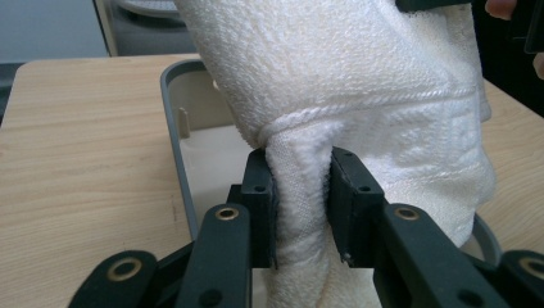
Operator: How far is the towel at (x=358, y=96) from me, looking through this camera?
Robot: Roughly 0.103m
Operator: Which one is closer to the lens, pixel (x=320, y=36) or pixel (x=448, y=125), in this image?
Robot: Pixel (x=320, y=36)
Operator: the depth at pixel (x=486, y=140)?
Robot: Roughly 0.428m
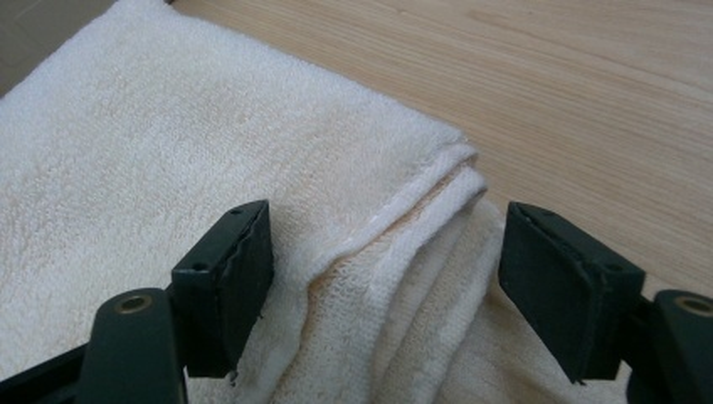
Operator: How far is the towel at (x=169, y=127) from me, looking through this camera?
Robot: Roughly 0.108m
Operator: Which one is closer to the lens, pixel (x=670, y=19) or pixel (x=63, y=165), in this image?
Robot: Pixel (x=63, y=165)
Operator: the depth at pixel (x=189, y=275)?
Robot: Roughly 0.059m
